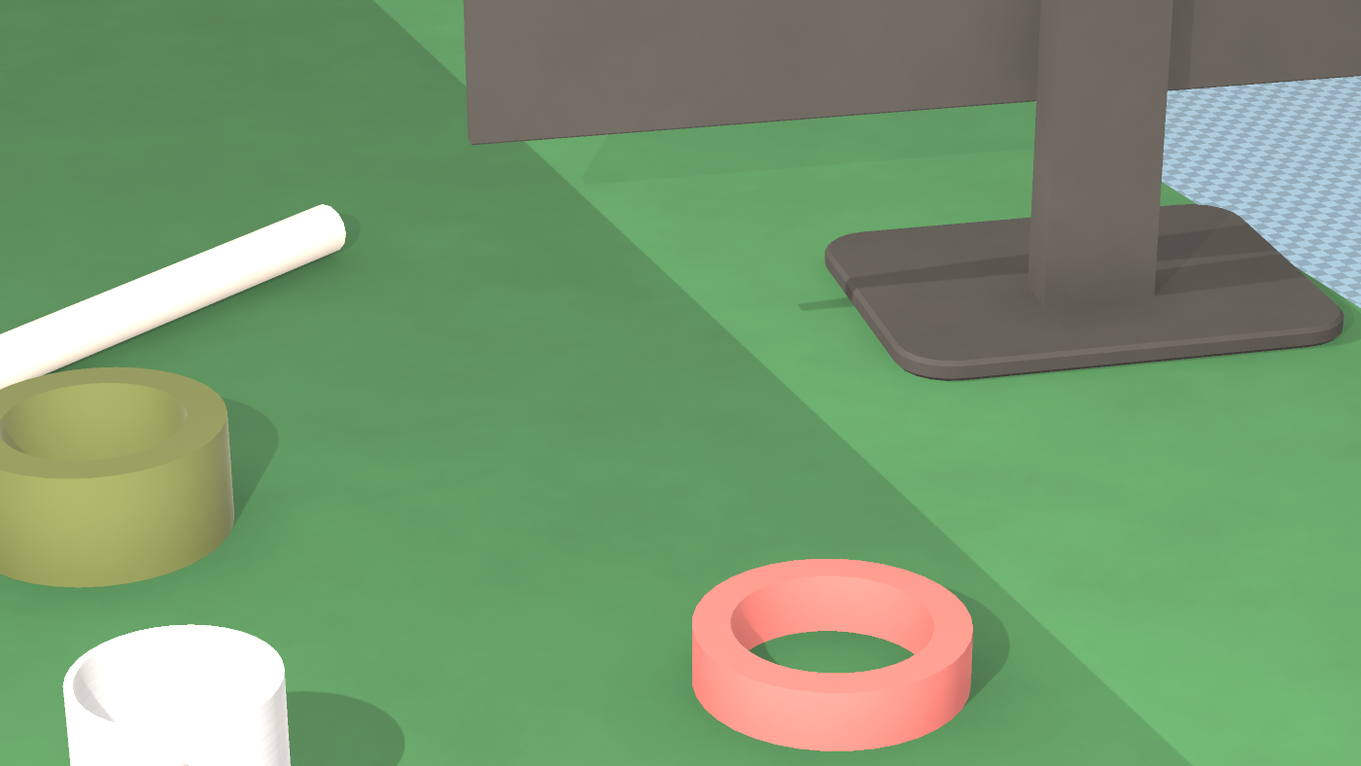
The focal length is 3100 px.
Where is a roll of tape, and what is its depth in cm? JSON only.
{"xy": [824, 697], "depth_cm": 110.9}
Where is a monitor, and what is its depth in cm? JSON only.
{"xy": [955, 57], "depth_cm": 143.8}
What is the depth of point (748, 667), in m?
1.12
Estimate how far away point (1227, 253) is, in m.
1.53
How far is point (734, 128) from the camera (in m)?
1.73
